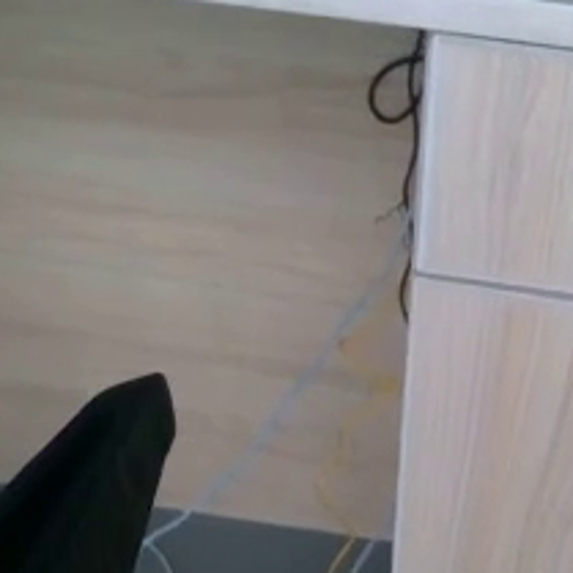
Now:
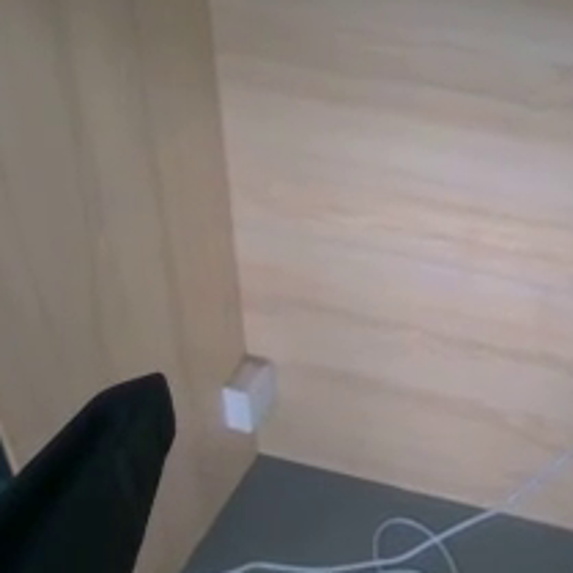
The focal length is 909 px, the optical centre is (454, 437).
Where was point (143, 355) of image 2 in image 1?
out of view
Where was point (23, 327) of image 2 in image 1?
out of view
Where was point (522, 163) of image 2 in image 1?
[155, 156]
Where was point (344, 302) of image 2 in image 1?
[14, 312]
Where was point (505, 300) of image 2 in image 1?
[176, 299]
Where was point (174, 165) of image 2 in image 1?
out of view
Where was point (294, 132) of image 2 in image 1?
out of view
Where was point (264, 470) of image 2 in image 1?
out of view
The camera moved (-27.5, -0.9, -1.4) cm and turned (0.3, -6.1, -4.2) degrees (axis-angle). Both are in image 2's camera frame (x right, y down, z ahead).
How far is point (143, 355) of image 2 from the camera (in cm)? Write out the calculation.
Same point in image 1: out of view, so can't triangulate
Depth by eye ≈ 105.4 cm
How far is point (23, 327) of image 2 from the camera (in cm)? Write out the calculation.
Same point in image 1: out of view, so can't triangulate
Depth by eye ≈ 82.8 cm
